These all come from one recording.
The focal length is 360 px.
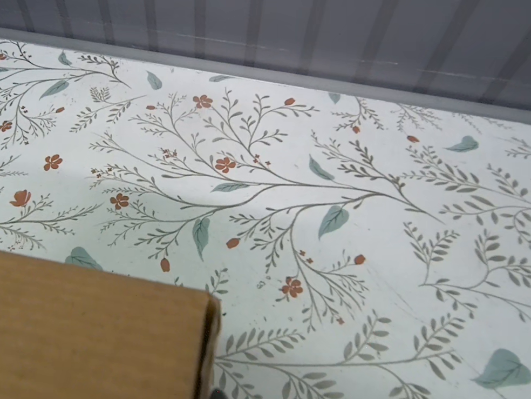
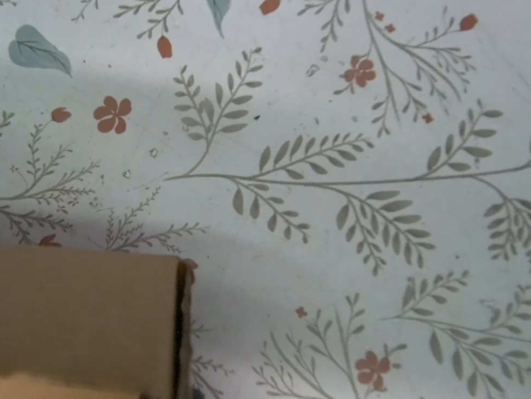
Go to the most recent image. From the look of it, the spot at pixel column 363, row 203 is 0.164 meters from the camera.
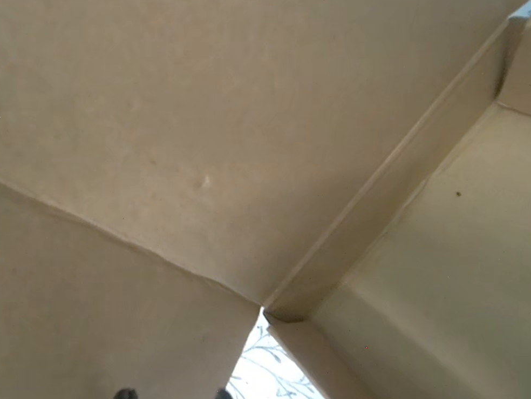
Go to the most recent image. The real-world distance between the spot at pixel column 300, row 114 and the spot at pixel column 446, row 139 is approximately 0.116 meters.
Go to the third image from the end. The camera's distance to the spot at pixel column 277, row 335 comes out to 0.231 meters.
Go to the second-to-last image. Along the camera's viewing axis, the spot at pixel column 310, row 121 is 0.165 meters out.
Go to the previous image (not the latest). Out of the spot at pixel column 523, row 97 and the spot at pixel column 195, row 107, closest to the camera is the spot at pixel column 195, row 107.
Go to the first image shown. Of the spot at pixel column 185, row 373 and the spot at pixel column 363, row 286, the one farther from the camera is the spot at pixel column 363, row 286.
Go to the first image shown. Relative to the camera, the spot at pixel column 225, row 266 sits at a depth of 0.250 meters.
